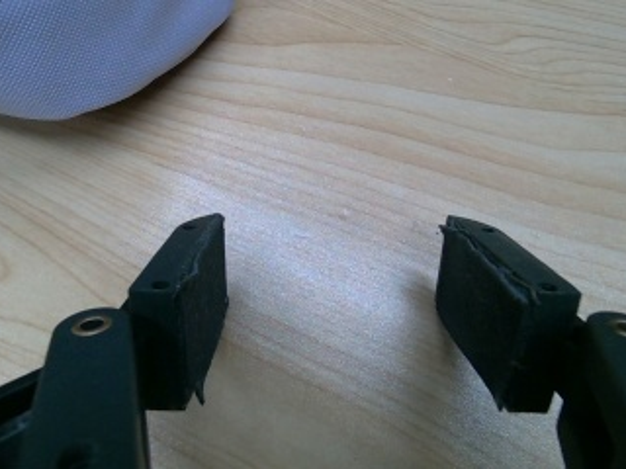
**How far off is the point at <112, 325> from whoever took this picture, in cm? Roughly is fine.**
I'd estimate 6 cm.

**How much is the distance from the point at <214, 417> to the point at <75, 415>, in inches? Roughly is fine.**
They're about 2 in apart.

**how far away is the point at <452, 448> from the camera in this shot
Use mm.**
92 mm or so.

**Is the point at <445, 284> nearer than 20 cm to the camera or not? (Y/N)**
Y

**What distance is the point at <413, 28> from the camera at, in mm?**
The point at <413, 28> sits about 162 mm away.

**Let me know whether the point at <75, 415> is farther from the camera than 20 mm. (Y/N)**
Y

